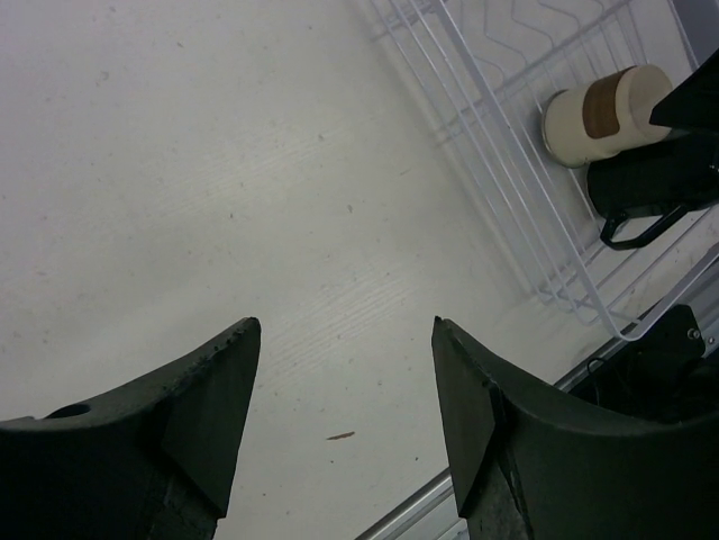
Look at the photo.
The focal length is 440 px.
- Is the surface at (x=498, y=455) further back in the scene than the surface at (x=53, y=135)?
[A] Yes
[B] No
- [B]
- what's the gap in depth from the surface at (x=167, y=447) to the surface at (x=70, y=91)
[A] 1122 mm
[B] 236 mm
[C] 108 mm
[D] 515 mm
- [B]
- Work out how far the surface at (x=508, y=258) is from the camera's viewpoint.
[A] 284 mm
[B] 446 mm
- [B]
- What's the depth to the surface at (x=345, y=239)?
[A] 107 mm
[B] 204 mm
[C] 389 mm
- [C]
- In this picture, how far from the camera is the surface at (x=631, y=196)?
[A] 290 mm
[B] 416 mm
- [B]
